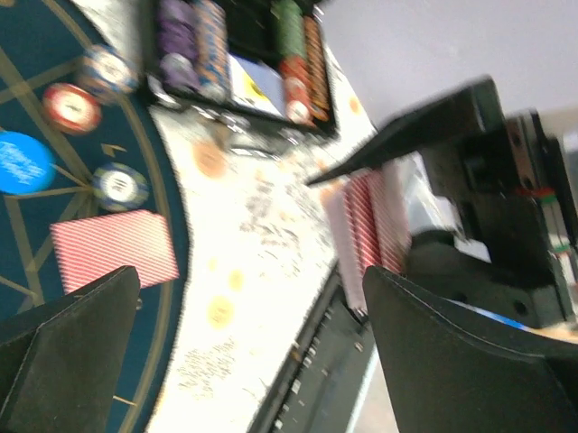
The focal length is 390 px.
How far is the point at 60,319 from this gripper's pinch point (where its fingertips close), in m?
0.074

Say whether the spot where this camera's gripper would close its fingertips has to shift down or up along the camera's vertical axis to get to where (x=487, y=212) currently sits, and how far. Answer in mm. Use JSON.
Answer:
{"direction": "up", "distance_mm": 22}

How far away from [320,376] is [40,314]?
1.542 ft

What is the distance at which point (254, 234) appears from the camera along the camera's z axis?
0.472 metres

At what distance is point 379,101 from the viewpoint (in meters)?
0.781

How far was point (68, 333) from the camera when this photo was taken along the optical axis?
0.088 metres

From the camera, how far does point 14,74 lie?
0.300 meters

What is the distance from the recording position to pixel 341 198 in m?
0.195

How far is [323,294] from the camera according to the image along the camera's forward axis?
55.0cm

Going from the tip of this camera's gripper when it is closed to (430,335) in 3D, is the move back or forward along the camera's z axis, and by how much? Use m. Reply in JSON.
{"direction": "back", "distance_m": 0.053}

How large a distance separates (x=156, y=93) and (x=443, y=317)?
346 mm

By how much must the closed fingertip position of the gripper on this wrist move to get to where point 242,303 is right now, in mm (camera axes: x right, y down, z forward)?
(-39, 79, 289)

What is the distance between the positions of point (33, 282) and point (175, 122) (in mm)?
217

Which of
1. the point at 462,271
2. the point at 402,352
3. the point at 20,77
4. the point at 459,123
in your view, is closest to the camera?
the point at 402,352

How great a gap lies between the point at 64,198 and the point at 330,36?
1.944 feet

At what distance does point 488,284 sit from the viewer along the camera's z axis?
7.80 inches

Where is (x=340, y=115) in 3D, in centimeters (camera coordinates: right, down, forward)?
(8.7, -17.4, 67.8)

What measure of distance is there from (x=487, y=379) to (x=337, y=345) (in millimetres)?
496

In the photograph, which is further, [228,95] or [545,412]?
[228,95]

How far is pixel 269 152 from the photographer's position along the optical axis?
0.511 metres

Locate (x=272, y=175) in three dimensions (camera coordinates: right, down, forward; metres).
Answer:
(-0.023, -0.054, 0.517)

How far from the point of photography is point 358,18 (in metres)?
0.697

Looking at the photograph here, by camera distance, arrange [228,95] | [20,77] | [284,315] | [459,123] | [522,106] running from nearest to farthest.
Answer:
[459,123], [20,77], [228,95], [284,315], [522,106]

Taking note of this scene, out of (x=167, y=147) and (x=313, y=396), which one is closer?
(x=167, y=147)

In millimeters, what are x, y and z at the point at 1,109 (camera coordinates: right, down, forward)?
(-227, -85, 288)

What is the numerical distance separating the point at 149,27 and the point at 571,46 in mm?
608
